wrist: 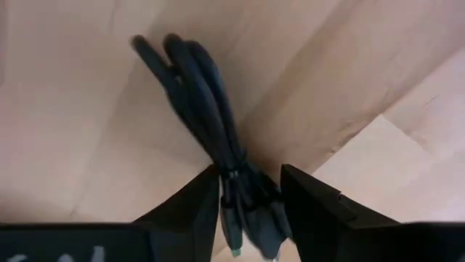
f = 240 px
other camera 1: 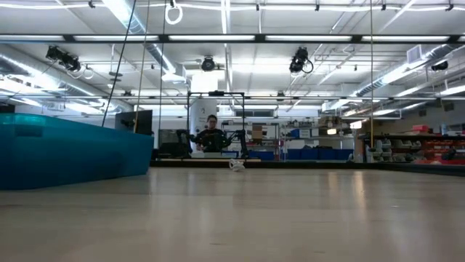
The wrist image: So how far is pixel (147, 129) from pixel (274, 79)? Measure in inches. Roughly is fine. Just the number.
2
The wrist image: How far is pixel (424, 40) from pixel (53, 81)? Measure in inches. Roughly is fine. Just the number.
6
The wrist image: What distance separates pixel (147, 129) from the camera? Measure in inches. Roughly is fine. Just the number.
4
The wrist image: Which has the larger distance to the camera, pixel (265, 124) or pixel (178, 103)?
pixel (265, 124)
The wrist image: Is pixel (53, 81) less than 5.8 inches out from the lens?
Yes
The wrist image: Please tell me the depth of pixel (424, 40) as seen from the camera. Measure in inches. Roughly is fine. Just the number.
3
